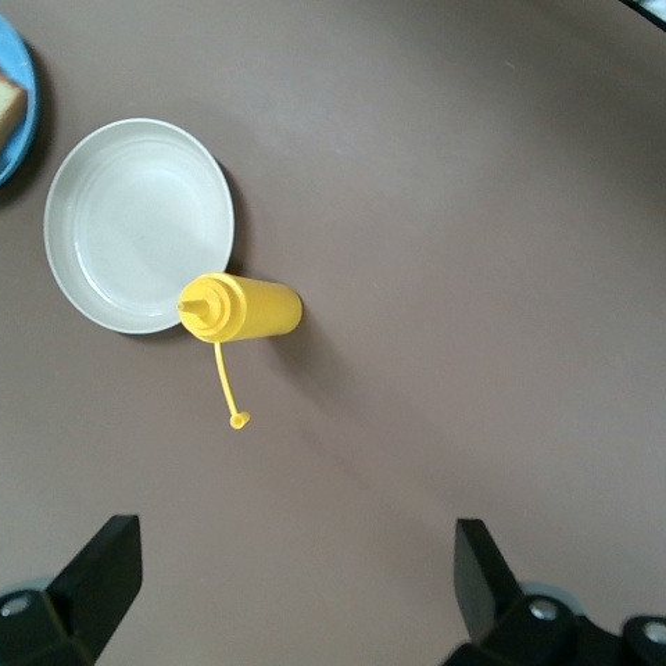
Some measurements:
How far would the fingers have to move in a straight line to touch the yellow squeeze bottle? about 22.8 centimeters
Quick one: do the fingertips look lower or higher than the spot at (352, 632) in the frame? higher
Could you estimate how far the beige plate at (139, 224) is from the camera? about 51.8 centimeters
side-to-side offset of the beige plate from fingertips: 17.7 centimeters to the left
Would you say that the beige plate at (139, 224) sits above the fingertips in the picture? yes
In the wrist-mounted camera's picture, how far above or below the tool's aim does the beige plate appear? 12.5 centimeters up
